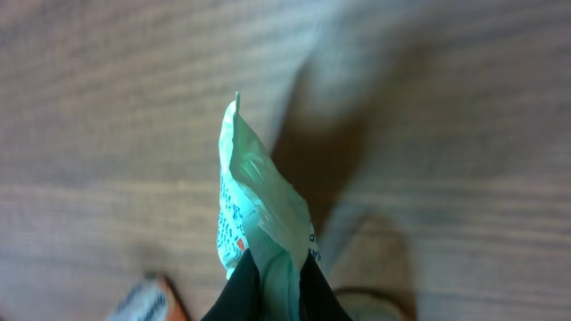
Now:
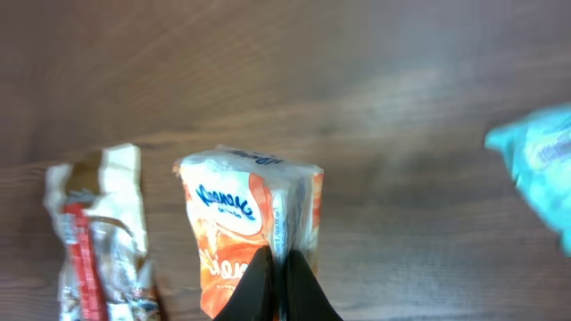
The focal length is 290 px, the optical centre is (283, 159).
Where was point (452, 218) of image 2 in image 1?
[197, 297]
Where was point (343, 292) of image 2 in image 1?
out of view
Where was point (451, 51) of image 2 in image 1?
[168, 171]
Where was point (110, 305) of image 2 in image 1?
out of view
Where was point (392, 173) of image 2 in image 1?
[147, 259]
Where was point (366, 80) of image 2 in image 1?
[104, 180]
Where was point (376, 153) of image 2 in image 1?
[130, 243]
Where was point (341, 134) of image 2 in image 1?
[98, 222]
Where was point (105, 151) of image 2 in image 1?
out of view
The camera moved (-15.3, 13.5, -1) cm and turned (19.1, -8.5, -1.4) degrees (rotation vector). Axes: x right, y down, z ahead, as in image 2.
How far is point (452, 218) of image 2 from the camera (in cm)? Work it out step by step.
Same point in image 1: (197, 297)
Lens distortion: small
Without the rotation = (197, 297) rotated by (-19.1, 8.5, 1.4) degrees = (221, 433)
Shift in x = 221 − 452 = -231 px
Pixels from centre = 221 − 283 = -62 px
Depth = (focal length × move right − pixels from centre × move ahead) / shift = (290 × (-15.3) − (-62) × (-1)) / (-231) = (-4437 − 62) / (-231) = -4499 / (-231) = 19.5 cm
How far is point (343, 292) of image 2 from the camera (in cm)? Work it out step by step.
Same point in image 1: out of view, so can't triangulate
Depth by eye ≈ 22.8 cm
